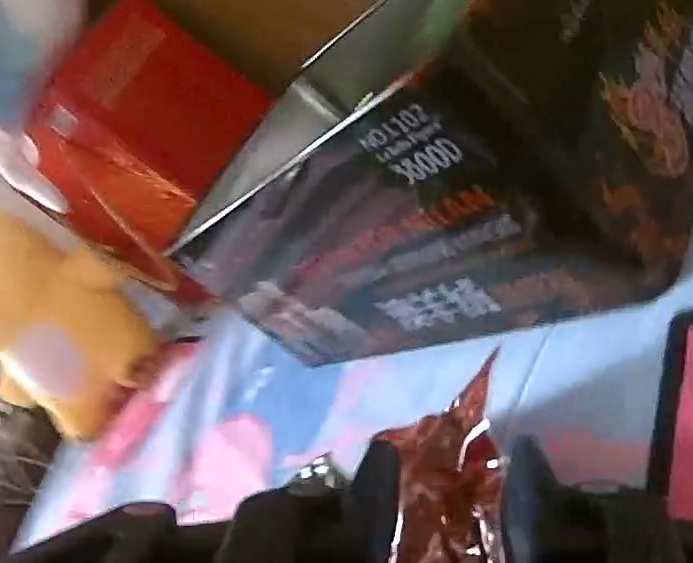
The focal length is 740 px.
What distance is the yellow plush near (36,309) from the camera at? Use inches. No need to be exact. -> Approx. 23 in
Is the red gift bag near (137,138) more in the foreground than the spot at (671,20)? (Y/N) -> N
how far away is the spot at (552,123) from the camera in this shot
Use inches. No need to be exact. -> Approx. 6 in
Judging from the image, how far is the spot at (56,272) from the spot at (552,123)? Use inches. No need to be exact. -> Approx. 21 in
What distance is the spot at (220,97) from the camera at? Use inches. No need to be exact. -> Approx. 20 in
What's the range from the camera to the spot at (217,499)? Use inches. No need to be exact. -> Approx. 13 in
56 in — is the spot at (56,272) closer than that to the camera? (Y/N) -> Y
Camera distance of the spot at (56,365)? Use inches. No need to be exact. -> Approx. 24 in
